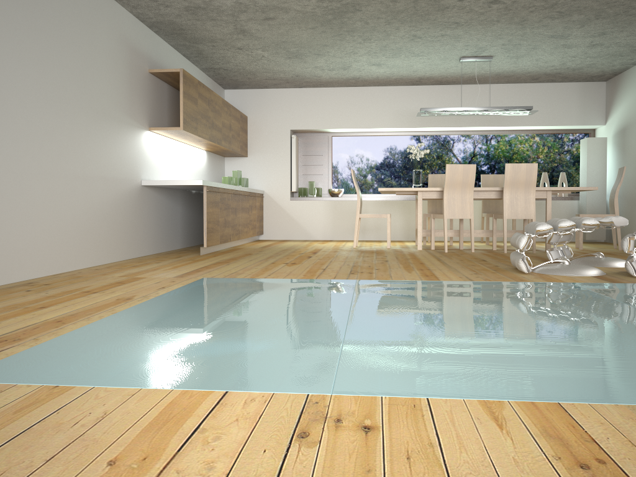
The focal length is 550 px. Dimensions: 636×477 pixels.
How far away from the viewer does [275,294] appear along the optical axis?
3195 millimetres

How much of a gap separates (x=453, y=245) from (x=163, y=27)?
15.0 ft

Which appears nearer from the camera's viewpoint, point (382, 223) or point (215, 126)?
point (215, 126)

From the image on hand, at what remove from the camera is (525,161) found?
29.4 feet

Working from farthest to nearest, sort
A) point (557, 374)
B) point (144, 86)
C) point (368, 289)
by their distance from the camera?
point (144, 86) → point (368, 289) → point (557, 374)

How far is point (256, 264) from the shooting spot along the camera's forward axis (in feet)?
16.1

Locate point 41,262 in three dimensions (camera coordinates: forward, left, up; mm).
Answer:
(4019, 2020, -295)

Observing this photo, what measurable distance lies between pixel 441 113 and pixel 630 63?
2.69m

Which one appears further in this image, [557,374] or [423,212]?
[423,212]

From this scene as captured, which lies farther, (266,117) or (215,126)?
(266,117)

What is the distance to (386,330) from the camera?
2.25 meters

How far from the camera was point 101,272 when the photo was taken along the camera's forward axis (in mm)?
4329

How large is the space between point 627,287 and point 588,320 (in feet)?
4.25

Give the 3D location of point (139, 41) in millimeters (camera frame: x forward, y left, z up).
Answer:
(5698, 1848, 1863)

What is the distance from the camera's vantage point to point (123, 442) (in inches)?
46.1

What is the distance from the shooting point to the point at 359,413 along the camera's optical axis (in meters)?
1.34

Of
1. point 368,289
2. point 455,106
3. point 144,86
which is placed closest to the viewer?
point 368,289

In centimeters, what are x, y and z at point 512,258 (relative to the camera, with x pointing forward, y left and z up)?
(453, -160, -30)

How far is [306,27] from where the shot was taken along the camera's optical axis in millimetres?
5898

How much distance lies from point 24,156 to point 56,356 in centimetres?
245

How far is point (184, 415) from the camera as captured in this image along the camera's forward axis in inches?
52.2

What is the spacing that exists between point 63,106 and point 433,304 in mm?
3241

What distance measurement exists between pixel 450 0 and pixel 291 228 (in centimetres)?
468
